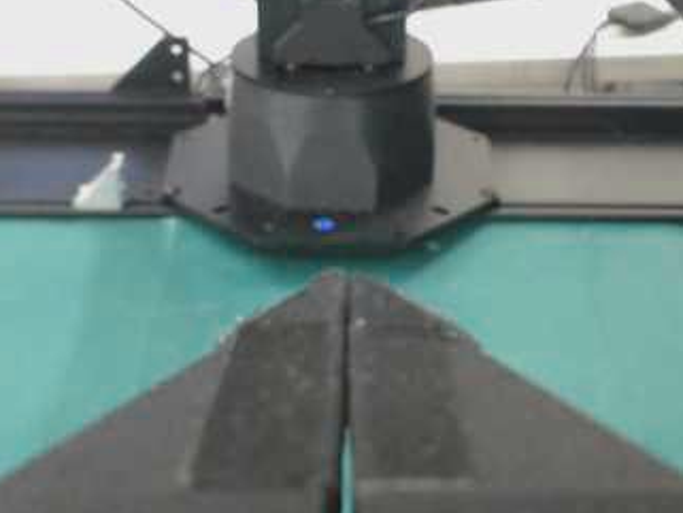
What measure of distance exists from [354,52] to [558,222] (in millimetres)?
169

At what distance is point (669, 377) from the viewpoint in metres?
0.689

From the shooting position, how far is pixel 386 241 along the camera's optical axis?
0.778 meters

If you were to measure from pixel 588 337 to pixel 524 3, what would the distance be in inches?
22.47

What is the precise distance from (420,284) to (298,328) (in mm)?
639

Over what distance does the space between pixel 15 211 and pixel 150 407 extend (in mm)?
742

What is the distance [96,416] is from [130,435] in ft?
1.836

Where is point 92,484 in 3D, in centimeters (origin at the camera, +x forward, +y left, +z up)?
(9.5, 1.7, -1.6)

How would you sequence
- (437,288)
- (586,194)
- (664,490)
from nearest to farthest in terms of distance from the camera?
(664,490) → (437,288) → (586,194)

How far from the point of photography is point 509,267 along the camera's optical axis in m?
0.787

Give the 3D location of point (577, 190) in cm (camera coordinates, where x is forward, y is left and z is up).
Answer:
(88.1, -15.0, 4.2)

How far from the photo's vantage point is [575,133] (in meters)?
0.964

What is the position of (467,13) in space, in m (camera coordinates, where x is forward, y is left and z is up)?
(1.193, -0.108, 0.209)

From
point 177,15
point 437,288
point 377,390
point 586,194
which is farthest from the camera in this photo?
point 177,15

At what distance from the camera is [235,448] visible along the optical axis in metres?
0.103

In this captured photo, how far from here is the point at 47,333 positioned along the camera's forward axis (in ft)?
2.348

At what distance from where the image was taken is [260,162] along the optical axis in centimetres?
80.0

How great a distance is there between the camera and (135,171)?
2.918ft

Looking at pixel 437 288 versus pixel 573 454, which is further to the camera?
pixel 437 288

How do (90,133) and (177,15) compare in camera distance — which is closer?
(90,133)

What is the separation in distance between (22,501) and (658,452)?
1.876 feet

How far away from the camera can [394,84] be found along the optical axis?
2.544ft

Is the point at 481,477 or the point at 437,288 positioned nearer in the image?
the point at 481,477
